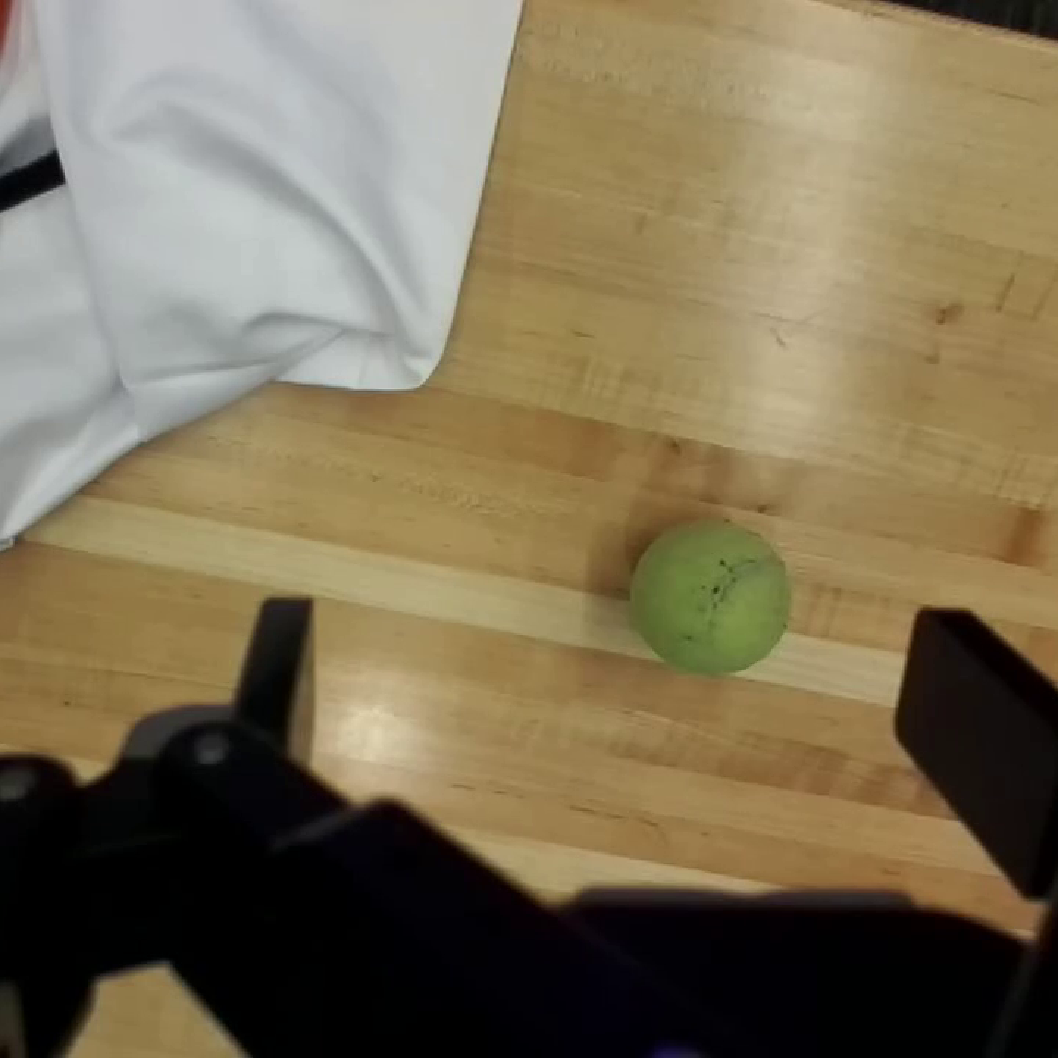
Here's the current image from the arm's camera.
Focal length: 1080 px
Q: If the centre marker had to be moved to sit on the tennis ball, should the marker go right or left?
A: Right.
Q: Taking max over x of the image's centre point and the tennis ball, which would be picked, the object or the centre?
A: The object.
